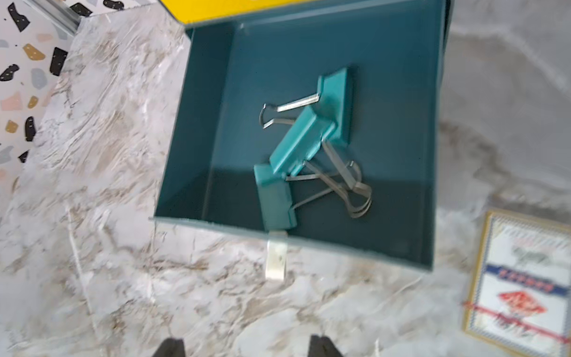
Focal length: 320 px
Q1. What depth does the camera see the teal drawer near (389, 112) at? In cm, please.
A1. 24.8

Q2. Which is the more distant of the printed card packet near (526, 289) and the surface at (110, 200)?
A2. surface at (110, 200)

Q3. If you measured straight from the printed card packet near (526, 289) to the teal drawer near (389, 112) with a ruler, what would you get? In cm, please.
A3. 14.6

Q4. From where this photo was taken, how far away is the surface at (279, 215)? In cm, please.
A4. 24.5

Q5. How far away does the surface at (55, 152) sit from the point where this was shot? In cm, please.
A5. 49.8

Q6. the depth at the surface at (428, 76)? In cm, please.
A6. 24.4

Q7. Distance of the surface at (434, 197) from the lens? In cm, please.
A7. 17.9

